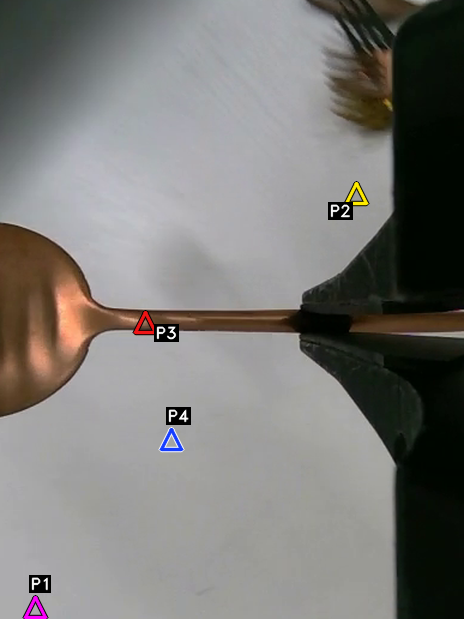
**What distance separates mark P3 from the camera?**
13 cm.

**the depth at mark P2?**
30 cm.

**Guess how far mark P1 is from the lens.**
33 cm.

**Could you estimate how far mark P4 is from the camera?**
32 cm.

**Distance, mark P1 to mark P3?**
31 cm.

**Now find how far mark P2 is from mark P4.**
20 cm.

